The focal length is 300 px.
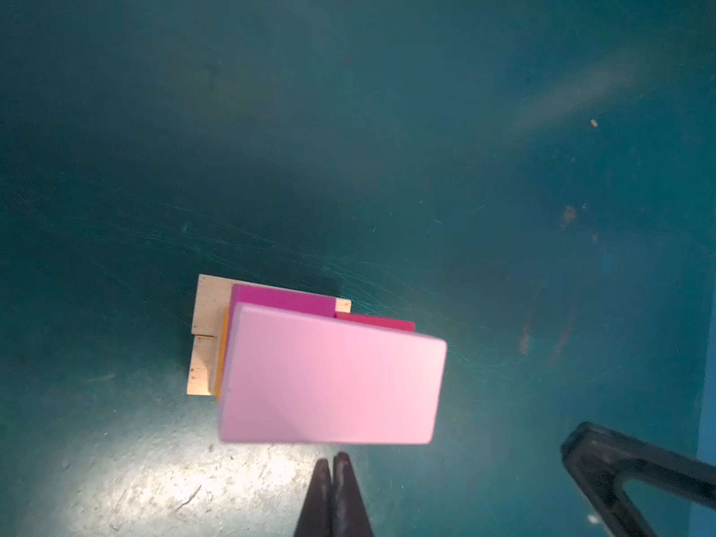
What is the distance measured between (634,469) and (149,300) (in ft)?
0.619

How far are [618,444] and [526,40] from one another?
0.813ft

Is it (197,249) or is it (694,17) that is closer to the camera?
(197,249)

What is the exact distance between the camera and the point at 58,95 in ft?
0.373

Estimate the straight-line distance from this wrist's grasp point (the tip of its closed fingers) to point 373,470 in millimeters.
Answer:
108

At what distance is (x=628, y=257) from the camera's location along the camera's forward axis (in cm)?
30.7

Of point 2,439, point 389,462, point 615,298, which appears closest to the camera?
point 2,439

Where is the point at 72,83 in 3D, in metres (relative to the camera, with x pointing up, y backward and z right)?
(0.068, -0.116, -0.114)

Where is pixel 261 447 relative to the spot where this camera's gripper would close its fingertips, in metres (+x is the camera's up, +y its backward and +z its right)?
(-0.029, -0.058, -0.041)

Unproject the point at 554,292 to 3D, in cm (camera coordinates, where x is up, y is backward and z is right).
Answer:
(-2.0, -25.8, 15.7)

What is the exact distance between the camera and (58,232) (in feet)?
0.365

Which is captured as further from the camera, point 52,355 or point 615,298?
point 615,298

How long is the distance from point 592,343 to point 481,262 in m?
0.152

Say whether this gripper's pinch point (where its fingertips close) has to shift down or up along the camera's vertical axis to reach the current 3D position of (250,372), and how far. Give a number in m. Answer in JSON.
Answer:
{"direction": "up", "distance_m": 0.037}

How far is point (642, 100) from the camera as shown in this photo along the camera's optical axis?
0.313m

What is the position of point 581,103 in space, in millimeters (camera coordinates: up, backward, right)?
(122, -271, 177)

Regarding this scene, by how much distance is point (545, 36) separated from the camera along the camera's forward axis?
249mm

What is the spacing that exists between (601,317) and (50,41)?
39.9 cm

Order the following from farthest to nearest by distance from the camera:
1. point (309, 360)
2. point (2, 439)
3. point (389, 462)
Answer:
point (389, 462), point (2, 439), point (309, 360)

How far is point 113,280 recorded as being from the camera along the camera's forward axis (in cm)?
11.9

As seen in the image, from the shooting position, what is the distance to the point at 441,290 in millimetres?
204

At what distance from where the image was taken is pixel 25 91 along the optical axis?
10.9 cm

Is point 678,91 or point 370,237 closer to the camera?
point 370,237

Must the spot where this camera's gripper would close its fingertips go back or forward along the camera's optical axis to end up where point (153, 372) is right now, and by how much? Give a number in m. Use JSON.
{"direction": "forward", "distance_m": 0.036}

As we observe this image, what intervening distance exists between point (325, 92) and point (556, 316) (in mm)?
237

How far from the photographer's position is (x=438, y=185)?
0.666 ft

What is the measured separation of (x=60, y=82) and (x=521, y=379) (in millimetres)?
311
